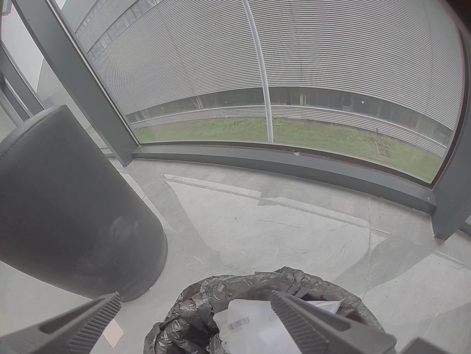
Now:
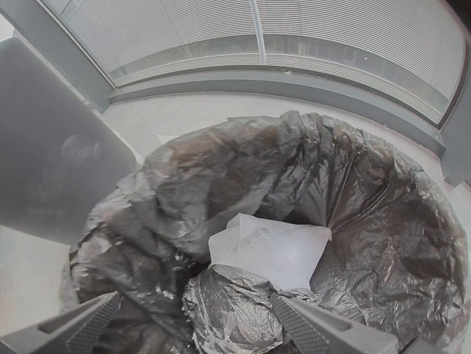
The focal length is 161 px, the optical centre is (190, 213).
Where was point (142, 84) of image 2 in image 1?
[165, 147]
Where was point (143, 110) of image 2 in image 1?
[166, 173]
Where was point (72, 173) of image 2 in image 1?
[116, 248]
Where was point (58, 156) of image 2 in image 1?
[107, 235]
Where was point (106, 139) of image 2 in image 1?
[144, 216]
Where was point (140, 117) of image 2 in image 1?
[163, 181]
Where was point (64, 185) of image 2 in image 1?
[109, 258]
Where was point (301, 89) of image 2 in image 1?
[308, 170]
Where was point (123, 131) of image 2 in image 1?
[147, 192]
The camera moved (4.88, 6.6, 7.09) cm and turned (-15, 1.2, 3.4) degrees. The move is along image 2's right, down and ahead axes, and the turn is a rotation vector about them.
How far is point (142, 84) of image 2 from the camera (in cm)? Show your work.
Match in image 1: (165, 147)
Lens distortion: too large to triangulate
Depth ≈ 58.8 cm
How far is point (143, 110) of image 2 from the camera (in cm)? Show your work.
Match in image 1: (166, 173)
Lens distortion: too large to triangulate
Depth ≈ 56.1 cm
